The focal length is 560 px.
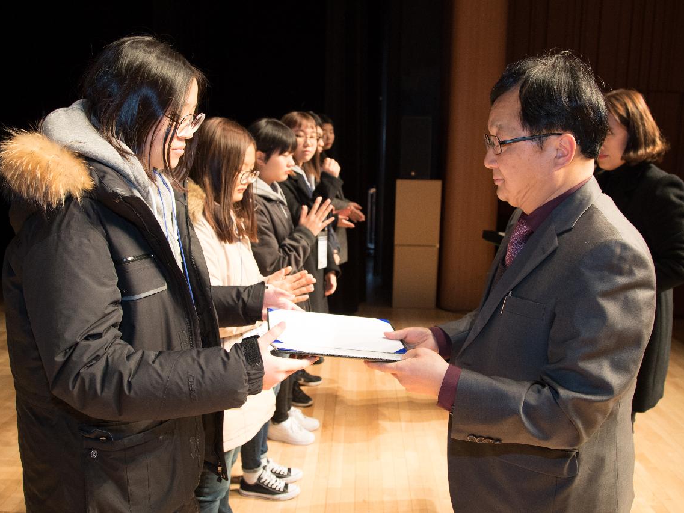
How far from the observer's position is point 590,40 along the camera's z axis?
18.8ft

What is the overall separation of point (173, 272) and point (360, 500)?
1818mm

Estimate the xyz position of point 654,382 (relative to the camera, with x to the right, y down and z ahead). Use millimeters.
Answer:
(1325, 534, 2374)

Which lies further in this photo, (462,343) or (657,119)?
(657,119)

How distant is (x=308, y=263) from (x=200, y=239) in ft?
4.13

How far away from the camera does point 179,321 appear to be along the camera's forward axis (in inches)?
48.1

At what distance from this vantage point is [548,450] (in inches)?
45.0

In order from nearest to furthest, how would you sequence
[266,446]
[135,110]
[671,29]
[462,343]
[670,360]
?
1. [135,110]
2. [462,343]
3. [266,446]
4. [670,360]
5. [671,29]

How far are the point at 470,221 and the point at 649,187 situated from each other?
11.0 feet

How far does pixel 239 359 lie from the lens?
1.11 m

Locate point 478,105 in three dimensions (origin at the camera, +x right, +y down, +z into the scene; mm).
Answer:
(1346, -1489, 5492)

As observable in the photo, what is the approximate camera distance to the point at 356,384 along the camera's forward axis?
156 inches

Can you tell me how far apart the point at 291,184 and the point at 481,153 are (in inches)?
115

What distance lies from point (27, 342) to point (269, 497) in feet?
5.70

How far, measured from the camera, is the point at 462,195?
5701 mm

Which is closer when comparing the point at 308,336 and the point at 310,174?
the point at 308,336

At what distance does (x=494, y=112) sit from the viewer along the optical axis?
123 cm

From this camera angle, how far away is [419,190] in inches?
227

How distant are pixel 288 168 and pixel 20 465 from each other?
79.6 inches

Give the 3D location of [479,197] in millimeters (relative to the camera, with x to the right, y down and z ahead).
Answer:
(1403, -601, 5676)

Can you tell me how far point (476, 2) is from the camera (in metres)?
5.42

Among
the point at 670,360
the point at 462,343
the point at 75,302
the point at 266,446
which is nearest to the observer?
the point at 75,302

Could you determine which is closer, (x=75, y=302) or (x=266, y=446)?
(x=75, y=302)
